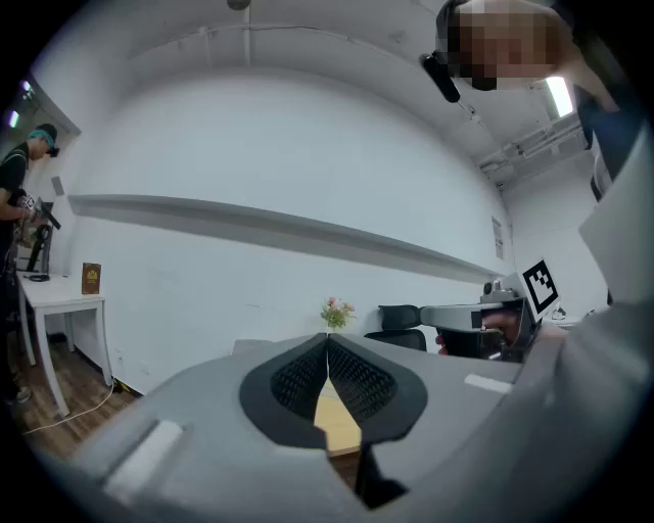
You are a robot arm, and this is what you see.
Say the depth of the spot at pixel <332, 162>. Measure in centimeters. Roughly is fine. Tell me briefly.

From the viewpoint of this photo, the spot at pixel <332, 162> is 91 cm away.

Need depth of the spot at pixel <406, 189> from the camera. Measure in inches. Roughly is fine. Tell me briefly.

Seen from the camera, the spot at pixel <406, 189> lies at a depth of 42 in.

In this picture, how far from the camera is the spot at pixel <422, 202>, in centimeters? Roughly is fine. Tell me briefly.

The spot at pixel <422, 202> has a depth from the camera of 112 cm.

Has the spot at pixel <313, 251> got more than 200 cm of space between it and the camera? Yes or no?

no

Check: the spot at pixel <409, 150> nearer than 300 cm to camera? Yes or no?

yes

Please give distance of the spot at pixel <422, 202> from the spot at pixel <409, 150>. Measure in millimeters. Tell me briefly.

Straight-line distance, the spot at pixel <422, 202> to the spot at pixel <409, 150>: 582 mm.

